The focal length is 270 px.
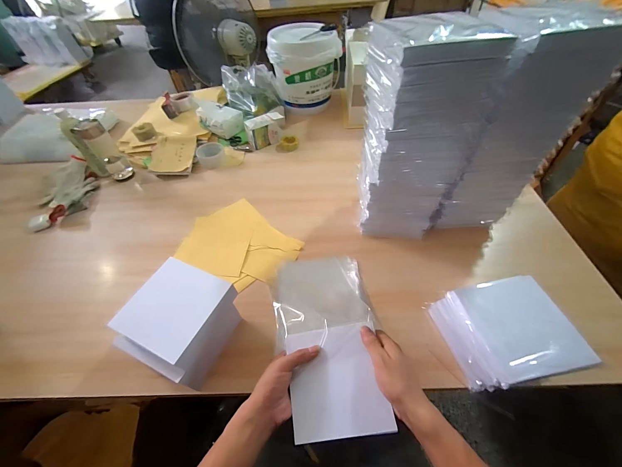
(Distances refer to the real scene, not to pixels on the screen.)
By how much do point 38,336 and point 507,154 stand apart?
43.65 inches

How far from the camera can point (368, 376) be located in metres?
0.42

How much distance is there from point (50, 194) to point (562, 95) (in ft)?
4.34

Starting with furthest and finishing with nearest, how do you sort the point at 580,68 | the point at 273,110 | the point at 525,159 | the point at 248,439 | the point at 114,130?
the point at 114,130, the point at 273,110, the point at 525,159, the point at 580,68, the point at 248,439

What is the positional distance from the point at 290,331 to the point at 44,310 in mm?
595

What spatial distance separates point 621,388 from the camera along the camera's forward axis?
1.12 metres

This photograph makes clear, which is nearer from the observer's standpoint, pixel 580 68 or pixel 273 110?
pixel 580 68

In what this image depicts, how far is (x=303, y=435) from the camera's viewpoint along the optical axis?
393 millimetres

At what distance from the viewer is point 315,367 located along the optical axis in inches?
17.00

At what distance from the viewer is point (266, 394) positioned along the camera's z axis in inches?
15.61

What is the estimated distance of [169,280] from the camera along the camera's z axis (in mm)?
509

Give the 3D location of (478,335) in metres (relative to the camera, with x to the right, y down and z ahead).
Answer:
(0.272, 0.166, 0.432)

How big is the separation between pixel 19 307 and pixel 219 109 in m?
0.80

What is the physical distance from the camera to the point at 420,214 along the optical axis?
625 mm

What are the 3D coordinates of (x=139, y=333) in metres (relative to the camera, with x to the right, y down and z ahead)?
(-0.282, 0.164, 0.437)

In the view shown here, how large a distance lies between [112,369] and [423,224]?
2.408ft

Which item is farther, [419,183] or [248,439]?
[419,183]

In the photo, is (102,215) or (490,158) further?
(102,215)

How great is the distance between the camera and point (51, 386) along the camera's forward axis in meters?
0.54

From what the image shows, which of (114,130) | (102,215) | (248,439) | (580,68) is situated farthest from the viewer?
(114,130)

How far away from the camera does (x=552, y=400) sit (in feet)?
3.45

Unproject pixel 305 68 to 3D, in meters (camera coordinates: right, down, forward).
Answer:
(-0.019, -0.605, 0.976)

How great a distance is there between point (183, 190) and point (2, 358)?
55.3 centimetres
